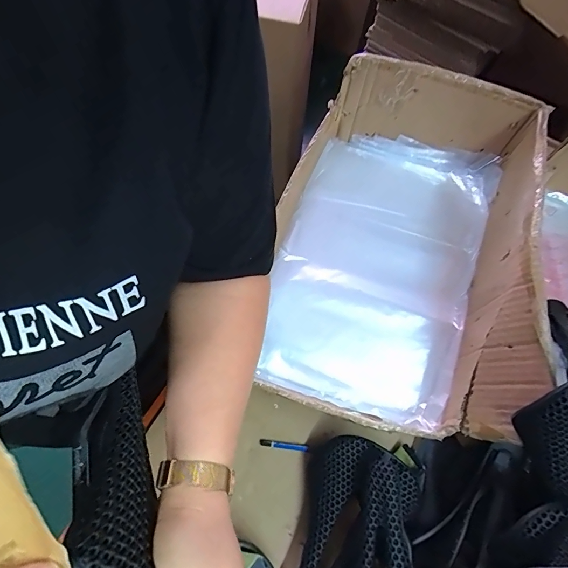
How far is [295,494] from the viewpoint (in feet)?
1.61

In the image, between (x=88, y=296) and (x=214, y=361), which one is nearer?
(x=88, y=296)

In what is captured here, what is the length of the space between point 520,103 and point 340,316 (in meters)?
0.35

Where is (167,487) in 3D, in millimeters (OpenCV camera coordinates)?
(-76, 133, 243)

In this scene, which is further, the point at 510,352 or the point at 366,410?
the point at 366,410

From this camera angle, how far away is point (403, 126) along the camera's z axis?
56.7 cm

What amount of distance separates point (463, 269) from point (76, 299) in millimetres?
504

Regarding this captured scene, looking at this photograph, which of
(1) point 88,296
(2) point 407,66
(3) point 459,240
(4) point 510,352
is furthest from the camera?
(3) point 459,240

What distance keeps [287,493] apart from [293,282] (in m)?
0.28

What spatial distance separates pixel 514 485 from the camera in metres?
0.42

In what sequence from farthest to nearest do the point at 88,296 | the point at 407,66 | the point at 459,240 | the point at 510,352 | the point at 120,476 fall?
1. the point at 459,240
2. the point at 407,66
3. the point at 510,352
4. the point at 120,476
5. the point at 88,296

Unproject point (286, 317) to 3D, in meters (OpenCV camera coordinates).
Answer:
(0.004, 0.048, 0.532)

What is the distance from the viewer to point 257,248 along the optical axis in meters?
0.29

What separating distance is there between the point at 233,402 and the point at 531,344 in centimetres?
30.6

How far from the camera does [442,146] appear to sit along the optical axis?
0.58m

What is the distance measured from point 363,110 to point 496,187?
0.23 metres

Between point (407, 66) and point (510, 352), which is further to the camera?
point (407, 66)

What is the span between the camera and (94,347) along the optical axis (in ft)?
0.68

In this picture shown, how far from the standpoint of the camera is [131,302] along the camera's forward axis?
0.674 ft

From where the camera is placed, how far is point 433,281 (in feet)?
1.74

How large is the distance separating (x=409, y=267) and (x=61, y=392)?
0.47m

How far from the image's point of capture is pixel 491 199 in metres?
0.55

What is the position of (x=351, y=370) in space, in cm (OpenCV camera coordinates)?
(9.2, 11.8, 50.2)
